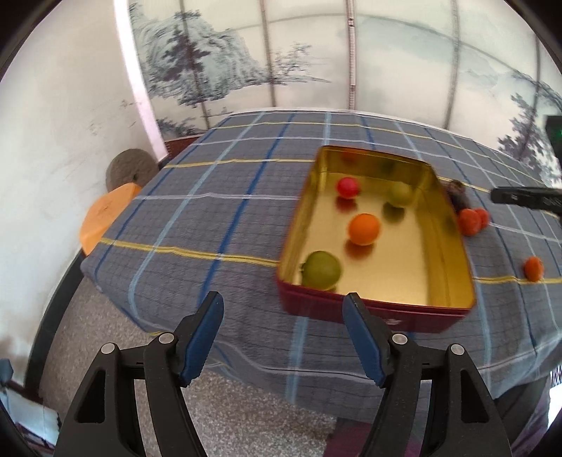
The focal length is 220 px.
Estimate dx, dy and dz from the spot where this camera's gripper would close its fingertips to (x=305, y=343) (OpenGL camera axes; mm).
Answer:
(20, -54, -37)

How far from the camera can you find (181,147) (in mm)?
1461

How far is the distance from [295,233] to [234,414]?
73.8 centimetres

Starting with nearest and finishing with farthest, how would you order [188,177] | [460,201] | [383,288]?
[383,288]
[460,201]
[188,177]

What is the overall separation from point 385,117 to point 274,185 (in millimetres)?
502

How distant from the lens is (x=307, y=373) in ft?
0.52

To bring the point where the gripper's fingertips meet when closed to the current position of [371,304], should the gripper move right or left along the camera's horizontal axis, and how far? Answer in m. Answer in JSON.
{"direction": "right", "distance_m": 0.063}

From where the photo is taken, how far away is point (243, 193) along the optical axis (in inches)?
12.35

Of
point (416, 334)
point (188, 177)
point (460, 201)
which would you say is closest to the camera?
point (416, 334)

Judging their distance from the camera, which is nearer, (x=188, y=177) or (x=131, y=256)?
(x=131, y=256)

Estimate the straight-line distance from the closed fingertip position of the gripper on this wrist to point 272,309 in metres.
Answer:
0.07

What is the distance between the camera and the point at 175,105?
3.898 feet

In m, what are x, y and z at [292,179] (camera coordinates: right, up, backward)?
(0.016, 0.090, -0.326)

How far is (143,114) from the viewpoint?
4.032 feet

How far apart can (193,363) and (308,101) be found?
1.19 metres

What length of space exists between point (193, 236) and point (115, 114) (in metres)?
1.57

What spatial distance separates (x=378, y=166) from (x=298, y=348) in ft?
0.89

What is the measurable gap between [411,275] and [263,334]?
0.533 feet

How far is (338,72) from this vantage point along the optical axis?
75.3 centimetres

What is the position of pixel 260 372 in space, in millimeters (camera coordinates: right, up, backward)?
(-19, -120, -166)

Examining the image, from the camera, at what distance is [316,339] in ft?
0.55

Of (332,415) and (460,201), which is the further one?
(460,201)

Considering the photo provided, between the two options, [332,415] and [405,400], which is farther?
[332,415]

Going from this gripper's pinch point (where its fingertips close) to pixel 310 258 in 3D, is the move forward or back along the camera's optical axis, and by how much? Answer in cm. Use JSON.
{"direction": "forward", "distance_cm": 6.1}

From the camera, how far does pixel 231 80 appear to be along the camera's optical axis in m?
1.02

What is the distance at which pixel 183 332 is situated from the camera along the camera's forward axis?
0.07 m

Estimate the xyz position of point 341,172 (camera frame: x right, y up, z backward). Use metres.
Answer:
(0.094, 0.103, -0.321)
